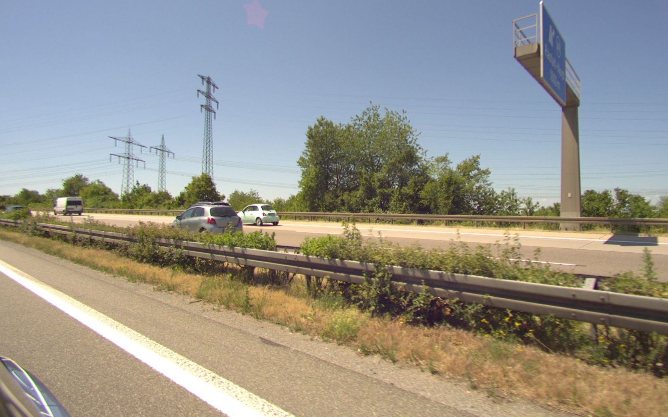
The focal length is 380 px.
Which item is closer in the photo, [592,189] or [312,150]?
[592,189]

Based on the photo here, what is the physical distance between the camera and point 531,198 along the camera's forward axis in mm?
26093

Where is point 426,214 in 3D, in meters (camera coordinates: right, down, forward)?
(7.16, 0.40, 29.32)

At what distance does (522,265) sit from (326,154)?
3105cm

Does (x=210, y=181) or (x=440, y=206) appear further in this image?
(x=210, y=181)

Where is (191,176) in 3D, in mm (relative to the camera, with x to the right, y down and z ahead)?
(-19592, -4281, 52689)

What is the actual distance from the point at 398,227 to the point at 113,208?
194ft

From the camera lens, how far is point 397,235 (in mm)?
18008

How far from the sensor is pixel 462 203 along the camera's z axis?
91.2ft

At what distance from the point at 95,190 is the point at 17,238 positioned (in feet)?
210

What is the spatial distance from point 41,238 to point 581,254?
21.1m

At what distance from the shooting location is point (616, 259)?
33.2 feet

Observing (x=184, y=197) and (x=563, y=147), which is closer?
(x=563, y=147)

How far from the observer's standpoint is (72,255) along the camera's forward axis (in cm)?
1079

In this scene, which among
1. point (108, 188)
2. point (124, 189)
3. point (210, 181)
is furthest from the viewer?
point (108, 188)

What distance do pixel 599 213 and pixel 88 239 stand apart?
25442 mm

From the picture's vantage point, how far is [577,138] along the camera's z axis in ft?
65.3

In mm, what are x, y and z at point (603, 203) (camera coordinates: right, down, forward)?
(15703, -288, 21967)

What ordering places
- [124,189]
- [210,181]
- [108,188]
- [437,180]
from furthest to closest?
[108,188]
[124,189]
[210,181]
[437,180]

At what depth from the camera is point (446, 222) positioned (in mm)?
26585

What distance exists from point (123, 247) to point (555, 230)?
19.0m

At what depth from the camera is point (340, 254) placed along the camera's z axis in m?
11.7

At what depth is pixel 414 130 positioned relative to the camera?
29.6 m
